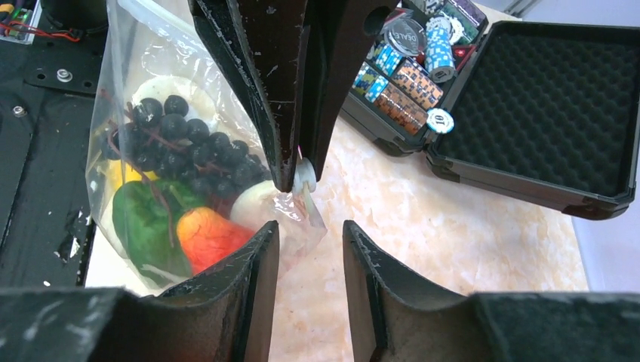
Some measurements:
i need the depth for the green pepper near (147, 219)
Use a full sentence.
Along the camera's viewing axis, the green pepper near (147, 219) is 23.0 cm out.

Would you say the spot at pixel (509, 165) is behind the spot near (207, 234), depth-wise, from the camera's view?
yep

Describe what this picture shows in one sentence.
A black robotic gripper pinches a clear plastic bag of colorful produce, including dark grapes and a green pepper, above a light wood-look table with an open black case of small items behind it.

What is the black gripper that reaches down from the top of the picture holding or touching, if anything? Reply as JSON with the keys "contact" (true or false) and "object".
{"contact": true, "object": "clear plastic bag"}

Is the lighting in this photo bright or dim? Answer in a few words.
Bright and fairly even.

